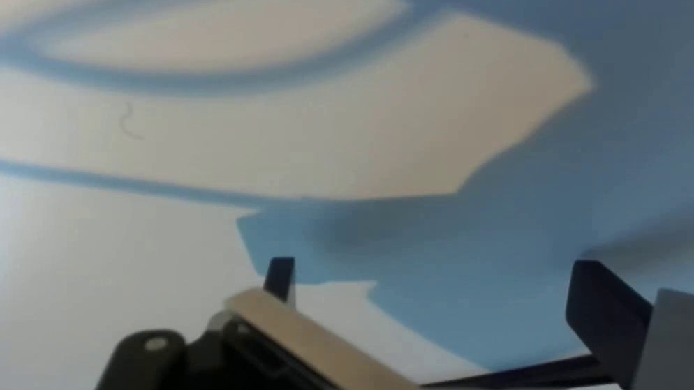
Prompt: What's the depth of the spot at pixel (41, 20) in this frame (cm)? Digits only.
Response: 11.2

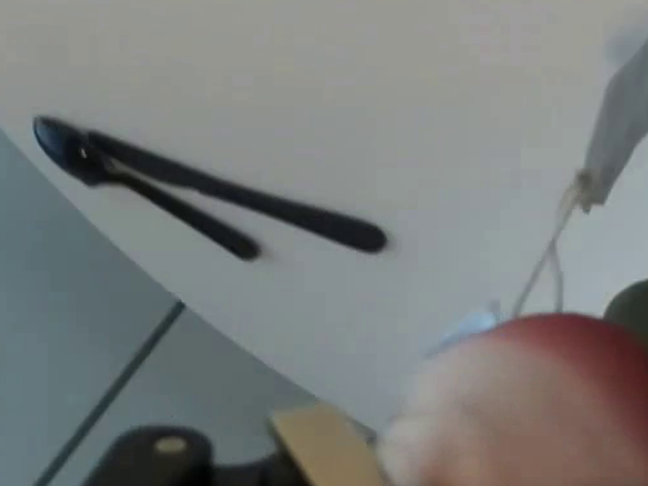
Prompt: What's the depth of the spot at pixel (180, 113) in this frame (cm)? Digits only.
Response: 50.2

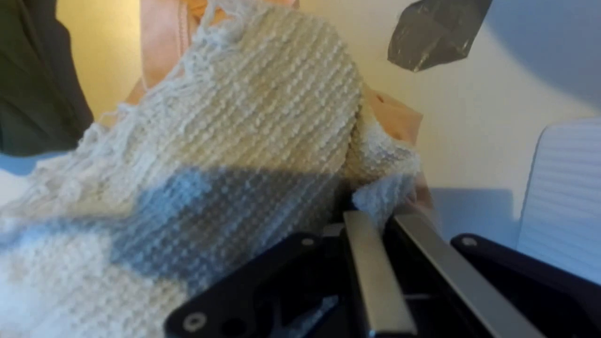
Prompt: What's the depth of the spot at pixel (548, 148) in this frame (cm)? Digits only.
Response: 21.0

